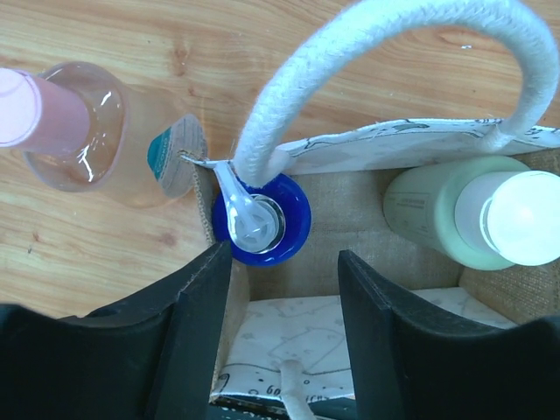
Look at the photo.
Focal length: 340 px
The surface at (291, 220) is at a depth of 175 millimetres.
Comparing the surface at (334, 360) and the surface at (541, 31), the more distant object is the surface at (334, 360).
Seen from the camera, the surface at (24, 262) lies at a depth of 332 millimetres.
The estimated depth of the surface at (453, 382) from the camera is 51 millimetres.
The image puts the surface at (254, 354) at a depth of 218 millimetres.
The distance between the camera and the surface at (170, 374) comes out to 74 millimetres.
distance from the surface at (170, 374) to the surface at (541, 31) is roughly 117 millimetres
